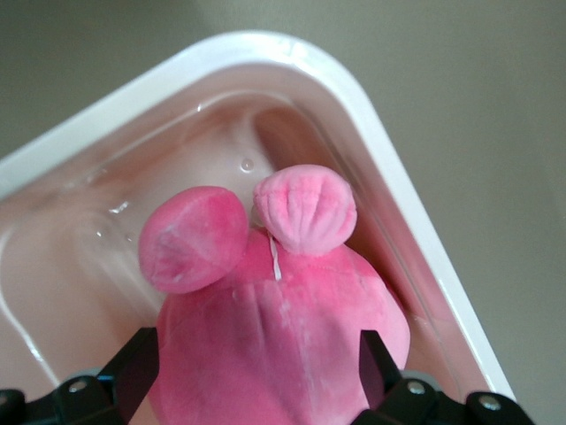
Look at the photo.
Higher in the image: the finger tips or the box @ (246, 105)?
The box @ (246, 105)
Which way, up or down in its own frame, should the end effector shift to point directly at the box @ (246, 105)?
Up
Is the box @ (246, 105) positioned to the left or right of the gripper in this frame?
Left
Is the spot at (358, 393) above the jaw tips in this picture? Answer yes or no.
No
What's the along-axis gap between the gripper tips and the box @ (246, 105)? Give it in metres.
0.059m
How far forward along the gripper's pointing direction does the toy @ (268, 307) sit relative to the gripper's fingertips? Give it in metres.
0.014m
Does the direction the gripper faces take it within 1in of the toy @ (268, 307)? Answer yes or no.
Yes
